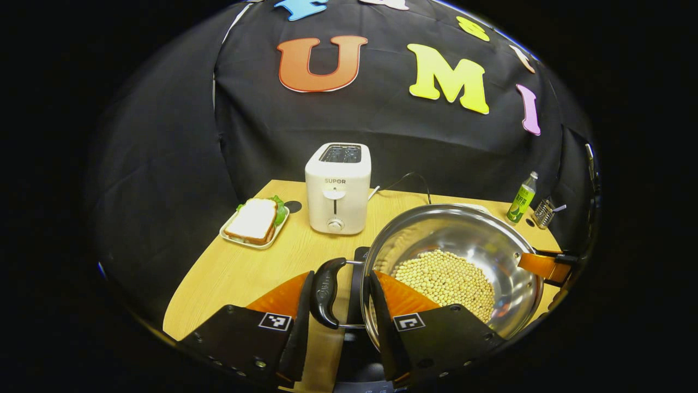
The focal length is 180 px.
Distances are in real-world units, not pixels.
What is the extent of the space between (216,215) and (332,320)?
676mm

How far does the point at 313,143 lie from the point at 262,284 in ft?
1.58

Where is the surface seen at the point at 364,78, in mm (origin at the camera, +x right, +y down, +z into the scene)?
(56, -421, 414)

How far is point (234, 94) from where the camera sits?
40.7 cm

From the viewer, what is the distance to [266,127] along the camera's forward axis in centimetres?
50.6

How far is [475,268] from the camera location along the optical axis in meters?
0.19

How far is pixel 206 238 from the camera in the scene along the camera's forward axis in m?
0.51

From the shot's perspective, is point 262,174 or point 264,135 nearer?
point 264,135

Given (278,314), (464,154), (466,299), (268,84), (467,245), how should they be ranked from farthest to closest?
(464,154)
(268,84)
(467,245)
(466,299)
(278,314)

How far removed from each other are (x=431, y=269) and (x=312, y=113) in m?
0.55

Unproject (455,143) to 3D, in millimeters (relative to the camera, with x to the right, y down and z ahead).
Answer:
(379, -221, 491)

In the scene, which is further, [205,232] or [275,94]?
[205,232]

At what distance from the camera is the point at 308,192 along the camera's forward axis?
0.31 meters

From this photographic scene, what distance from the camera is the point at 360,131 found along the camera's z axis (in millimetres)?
515

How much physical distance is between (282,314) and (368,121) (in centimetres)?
56.0

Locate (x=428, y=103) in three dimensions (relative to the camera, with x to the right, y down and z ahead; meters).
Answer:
(0.267, -0.351, 0.440)

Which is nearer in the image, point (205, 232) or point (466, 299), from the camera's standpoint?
point (466, 299)

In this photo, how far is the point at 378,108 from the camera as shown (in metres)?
0.47

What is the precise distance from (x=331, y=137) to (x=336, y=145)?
0.14 m

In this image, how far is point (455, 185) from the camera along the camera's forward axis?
1.860ft

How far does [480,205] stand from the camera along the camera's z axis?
1.480 feet

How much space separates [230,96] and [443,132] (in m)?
0.76

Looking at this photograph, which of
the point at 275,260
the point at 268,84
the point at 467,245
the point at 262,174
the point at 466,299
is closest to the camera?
the point at 466,299
